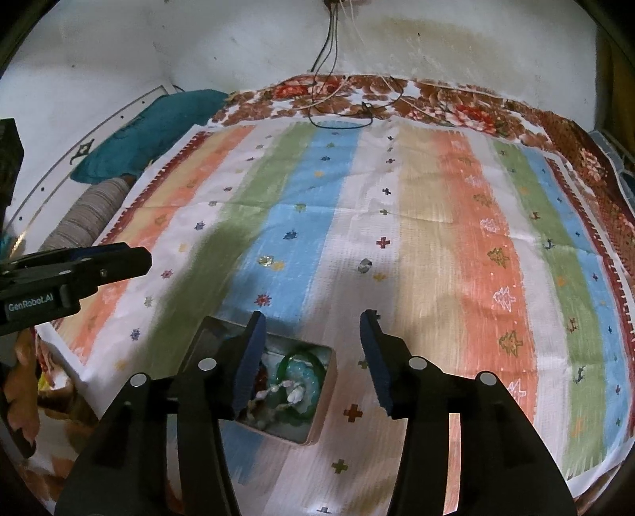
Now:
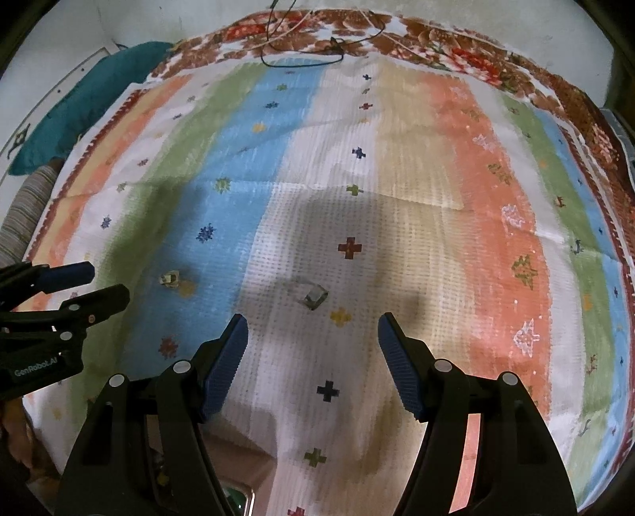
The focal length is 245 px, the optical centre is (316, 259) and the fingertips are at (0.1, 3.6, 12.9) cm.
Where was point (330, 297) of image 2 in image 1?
[373, 267]
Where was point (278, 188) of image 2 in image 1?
[338, 211]
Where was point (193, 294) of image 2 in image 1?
[283, 268]
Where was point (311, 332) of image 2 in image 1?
[363, 285]
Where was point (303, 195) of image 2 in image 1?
[354, 215]
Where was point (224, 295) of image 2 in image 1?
[307, 267]
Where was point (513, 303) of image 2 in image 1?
[490, 274]
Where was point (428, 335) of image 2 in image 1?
[432, 287]
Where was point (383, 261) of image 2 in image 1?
[403, 248]
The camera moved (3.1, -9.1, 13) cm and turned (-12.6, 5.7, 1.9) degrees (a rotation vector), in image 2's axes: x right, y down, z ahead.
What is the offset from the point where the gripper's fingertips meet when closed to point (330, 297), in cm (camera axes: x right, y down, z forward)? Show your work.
Same point in image 1: (373, 267)
Lens distortion: small
Without the rotation = (373, 267) rotated by (12.6, -5.7, -1.9) degrees = (348, 211)
Shift in y = 211 - 297 = -86 px
Pixels from centre = 211 - 259 = -48 px
Depth = (focal length * move down - pixels from centre * move ahead) / shift = (245 * (-9.1) - (-48) * 13) / (-86) = (-2229.5 - (-624)) / (-86) = -1605.5 / (-86) = 18.7 cm
Right of the camera = (x - centre x) * depth / focal length = (330 - 316) * 18.7 / 245 = 1.1 cm
Down from the camera = (y - centre y) * depth / focal length = (297 - 259) * 18.7 / 245 = 2.9 cm
Offset = (right, down, depth) - fingertips = (1.1, 2.9, 18.7) - (0.1, 3.6, 12.9) = (1.0, -0.7, 5.8) cm
Between the fingers? no
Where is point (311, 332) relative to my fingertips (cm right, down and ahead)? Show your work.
Same point in image 1: (363, 285)
Lens distortion: small
Without the rotation = (363, 285) rotated by (12.6, -5.7, -1.9) degrees = (338, 230)
Shift in y = 230 - 332 = -102 px
Pixels from centre = 230 - 259 = -29 px
Depth = (focal length * move down - pixels from centre * move ahead) / shift = (245 * (-9.1) - (-29) * 13) / (-102) = (-2229.5 - (-377)) / (-102) = -1852.5 / (-102) = 18.2 cm
Right of the camera ≈ -0.4 cm
Down from the camera ≈ 5.6 cm
Offset = (right, down, depth) - fingertips = (-0.4, 5.6, 18.2) - (0.1, 3.6, 12.9) = (-0.5, 2.0, 5.3) cm
Between the fingers? no
